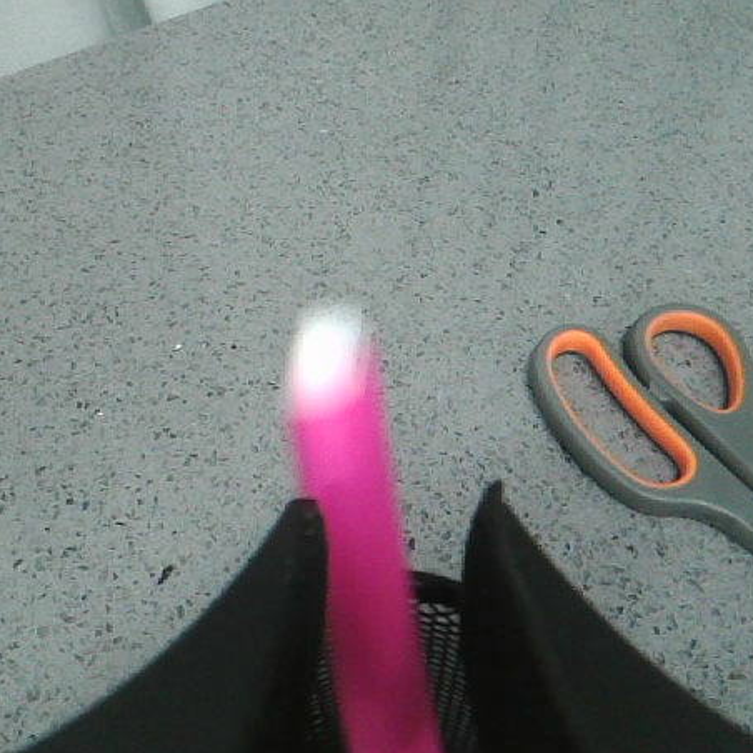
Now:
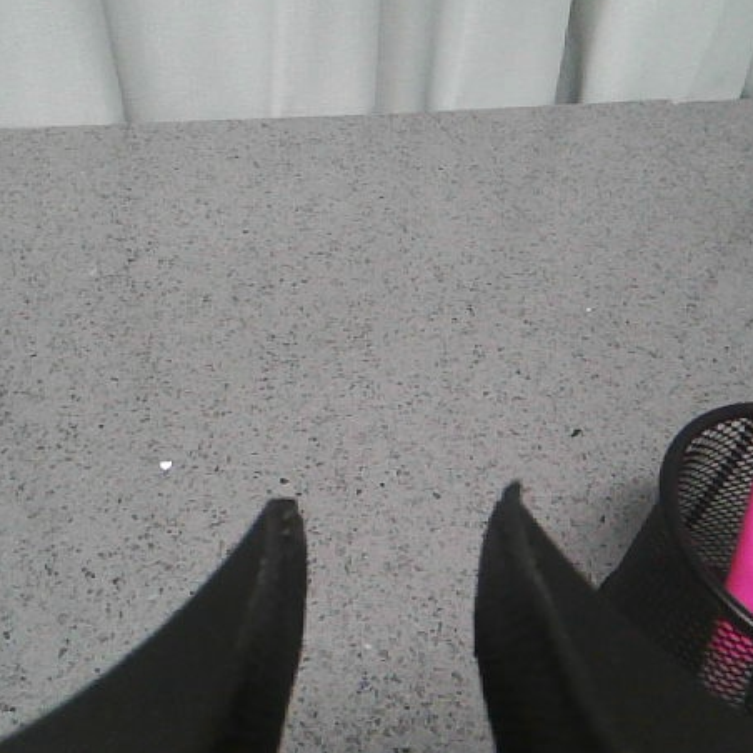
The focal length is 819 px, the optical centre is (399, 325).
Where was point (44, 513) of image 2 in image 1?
out of view
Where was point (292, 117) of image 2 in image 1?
out of view
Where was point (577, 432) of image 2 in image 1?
[169, 568]
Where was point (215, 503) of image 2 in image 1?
out of view
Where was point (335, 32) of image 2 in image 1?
out of view
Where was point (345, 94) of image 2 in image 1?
out of view
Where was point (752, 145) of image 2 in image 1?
[374, 21]
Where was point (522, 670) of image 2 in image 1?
on the gripper
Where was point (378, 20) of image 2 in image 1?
out of view
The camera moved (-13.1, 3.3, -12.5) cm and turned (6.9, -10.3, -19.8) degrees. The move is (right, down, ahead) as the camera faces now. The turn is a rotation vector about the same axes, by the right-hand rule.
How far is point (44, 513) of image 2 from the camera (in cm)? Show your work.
In image 1: out of view, so can't triangulate
Estimated depth ≈ 31.3 cm
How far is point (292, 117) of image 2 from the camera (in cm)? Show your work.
In image 1: out of view, so can't triangulate
Estimated depth ≈ 52.1 cm
